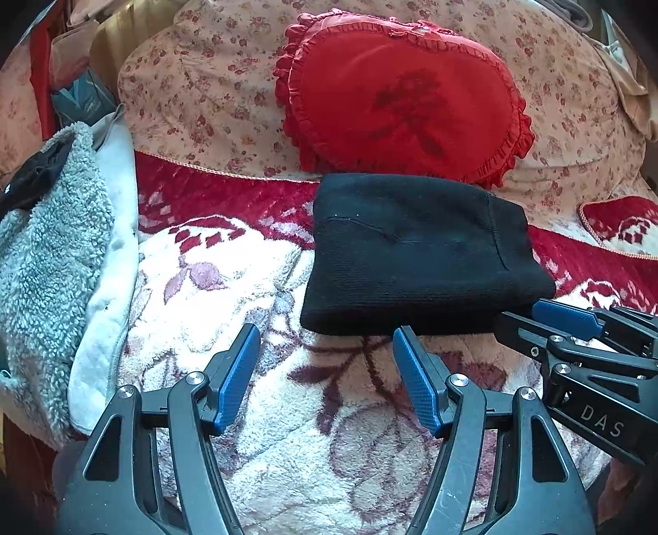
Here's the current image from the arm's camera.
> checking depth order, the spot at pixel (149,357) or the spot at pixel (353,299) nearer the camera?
It looks like the spot at pixel (353,299) is nearer.
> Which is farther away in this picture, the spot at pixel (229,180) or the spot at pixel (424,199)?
The spot at pixel (229,180).
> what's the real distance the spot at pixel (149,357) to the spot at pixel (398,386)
Estimated: 0.207 meters.
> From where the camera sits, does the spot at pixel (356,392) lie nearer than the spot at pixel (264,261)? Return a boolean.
true
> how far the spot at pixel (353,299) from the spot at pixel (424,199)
I get 0.118 meters.
